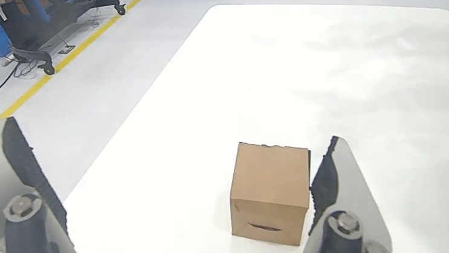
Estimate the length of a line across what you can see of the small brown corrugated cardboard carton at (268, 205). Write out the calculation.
Physical size ~ 11.1 cm
Opposite edges: (265, 240), (275, 145)
Size in pixels = sqrt((275 - 265)**2 + (240 - 145)**2) = 96 px
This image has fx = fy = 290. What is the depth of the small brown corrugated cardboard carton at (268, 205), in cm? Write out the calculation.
Depth = focal length * physical size / size in pixels = 290 * 11.1 / 96 = 33.5 cm
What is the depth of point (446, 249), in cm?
30.0
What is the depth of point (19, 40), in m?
2.228
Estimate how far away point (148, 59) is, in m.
1.994
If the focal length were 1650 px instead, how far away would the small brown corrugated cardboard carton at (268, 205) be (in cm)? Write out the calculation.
Depth = focal length * physical size / size in pixels = 1650 * 11.1 / 96 = 190.8 cm
